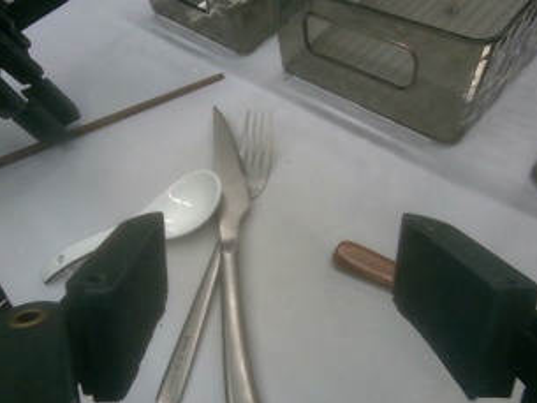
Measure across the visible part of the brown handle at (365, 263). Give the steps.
Real size: about 1.6 cm
Edge pixels: (360, 276), (372, 250)
Size in pixels = sqrt((372 - 360)^2 + (276 - 250)^2) = 29 px
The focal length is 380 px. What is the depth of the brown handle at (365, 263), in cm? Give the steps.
Depth = focal length * real size / size in pixels = 380 * 1.6 / 29 = 21.0 cm
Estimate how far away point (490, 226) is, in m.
0.213
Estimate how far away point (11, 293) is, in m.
0.254
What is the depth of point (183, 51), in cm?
36.1
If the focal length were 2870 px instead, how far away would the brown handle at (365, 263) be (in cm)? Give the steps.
Depth = focal length * real size / size in pixels = 2870 * 1.6 / 29 = 158.3 cm
